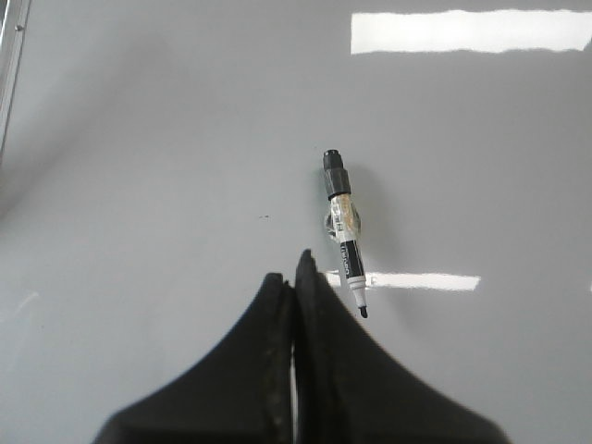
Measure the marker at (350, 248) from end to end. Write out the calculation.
Physical size ~ 13.8 cm
Opposite edges: (329, 150), (365, 317)
Size in the image = sqrt((365 - 329)**2 + (317 - 150)**2) = 171 px
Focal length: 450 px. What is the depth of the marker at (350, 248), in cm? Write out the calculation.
Distance from the camera = focal length * physical size / size in the image = 450 * 13.8 / 171 = 36.3 cm
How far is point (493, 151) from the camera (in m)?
0.40
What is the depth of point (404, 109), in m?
0.41
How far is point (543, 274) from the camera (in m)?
0.38
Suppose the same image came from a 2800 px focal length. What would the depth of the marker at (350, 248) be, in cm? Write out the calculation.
Distance from the camera = focal length * physical size / size in the image = 2800 * 13.8 / 171 = 226.0 cm
